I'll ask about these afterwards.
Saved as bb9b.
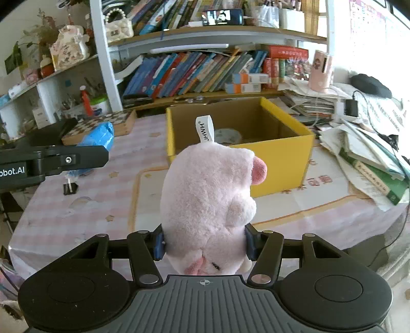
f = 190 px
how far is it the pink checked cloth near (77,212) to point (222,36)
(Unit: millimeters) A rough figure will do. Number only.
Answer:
863
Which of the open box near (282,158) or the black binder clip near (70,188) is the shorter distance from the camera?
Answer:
open box
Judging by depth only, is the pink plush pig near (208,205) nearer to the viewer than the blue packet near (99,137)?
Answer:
yes
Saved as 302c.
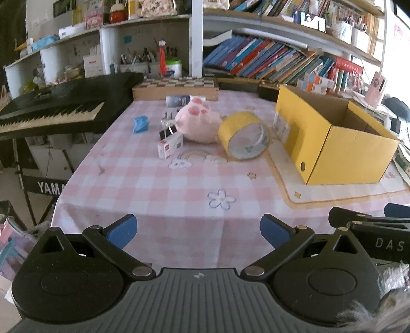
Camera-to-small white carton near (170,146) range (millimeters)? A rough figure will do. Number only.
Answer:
342
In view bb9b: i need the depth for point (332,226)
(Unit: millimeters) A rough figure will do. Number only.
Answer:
272
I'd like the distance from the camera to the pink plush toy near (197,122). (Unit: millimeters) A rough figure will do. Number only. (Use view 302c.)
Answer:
339
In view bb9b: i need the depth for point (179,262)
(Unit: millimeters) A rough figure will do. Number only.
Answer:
102
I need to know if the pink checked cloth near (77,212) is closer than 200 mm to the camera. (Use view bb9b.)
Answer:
no
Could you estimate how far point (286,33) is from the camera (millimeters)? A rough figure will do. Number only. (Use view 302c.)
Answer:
652
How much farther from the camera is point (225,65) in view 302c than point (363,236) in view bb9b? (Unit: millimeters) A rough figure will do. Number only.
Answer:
453
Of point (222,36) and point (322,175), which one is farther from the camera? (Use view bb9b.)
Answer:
point (222,36)
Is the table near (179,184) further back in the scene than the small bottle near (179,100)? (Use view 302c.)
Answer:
no
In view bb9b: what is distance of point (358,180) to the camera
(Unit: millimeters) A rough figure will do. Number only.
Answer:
333
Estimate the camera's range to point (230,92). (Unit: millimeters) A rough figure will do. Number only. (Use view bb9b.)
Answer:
733
